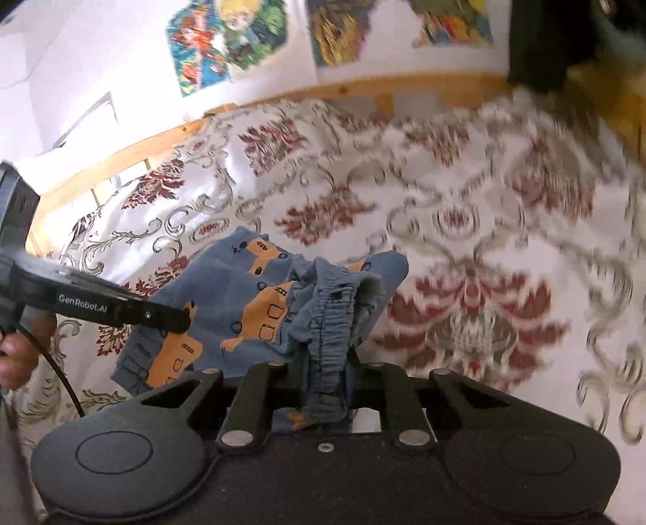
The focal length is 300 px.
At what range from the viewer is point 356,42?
69.0cm

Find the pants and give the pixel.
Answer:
[250, 307]

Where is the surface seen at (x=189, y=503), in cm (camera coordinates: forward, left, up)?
(3.6, 2.3, -3.8)

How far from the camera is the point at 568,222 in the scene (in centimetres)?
28.8

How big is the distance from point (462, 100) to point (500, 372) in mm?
766

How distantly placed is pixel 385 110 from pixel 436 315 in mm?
717

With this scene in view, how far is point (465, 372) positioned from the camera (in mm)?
193

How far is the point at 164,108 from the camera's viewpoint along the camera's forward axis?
3.260ft

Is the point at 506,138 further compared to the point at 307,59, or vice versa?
the point at 307,59

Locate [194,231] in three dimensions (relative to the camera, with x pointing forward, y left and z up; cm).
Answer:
(49.1, 23.1, 8.1)

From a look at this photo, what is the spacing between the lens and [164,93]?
3.116ft

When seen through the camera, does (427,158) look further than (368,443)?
Yes

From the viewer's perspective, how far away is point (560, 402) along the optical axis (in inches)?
5.68

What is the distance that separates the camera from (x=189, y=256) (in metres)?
0.437

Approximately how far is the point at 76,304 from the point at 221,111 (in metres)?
0.936

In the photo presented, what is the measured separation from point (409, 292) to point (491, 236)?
0.145m

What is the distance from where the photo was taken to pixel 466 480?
0.041m

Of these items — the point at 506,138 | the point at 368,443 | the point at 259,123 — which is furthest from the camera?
the point at 259,123
